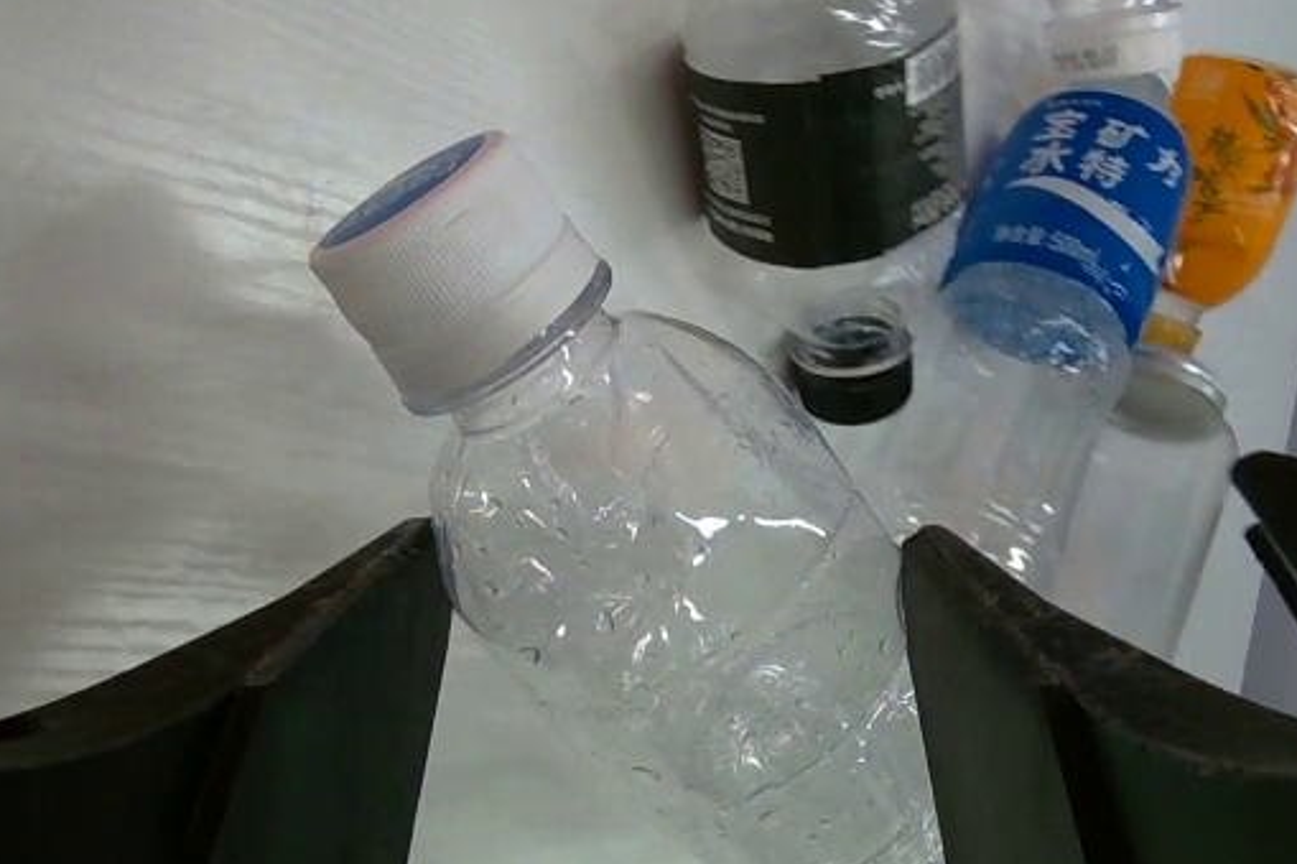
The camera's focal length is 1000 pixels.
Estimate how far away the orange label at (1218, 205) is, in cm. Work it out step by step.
Real span ≈ 8.8 cm
Opposite edges: (1188, 298), (1266, 63)
Span in pixels = √((1266 - 1188)² + (298 - 63)²) = 248 px
Depth = focal length × real span / span in pixels = 1000 × 8.8 / 248 = 35.5 cm
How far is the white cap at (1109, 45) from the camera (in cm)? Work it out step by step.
Real span ≈ 3.7 cm
Opposite edges: (1051, 50), (1181, 41)
Span in pixels = √((1181 - 1051)² + (50 - 41)²) = 130 px
Depth = focal length × real span / span in pixels = 1000 × 3.7 / 130 = 28.5 cm
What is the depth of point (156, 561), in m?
0.166
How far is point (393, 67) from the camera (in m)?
0.185
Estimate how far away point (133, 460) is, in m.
0.161
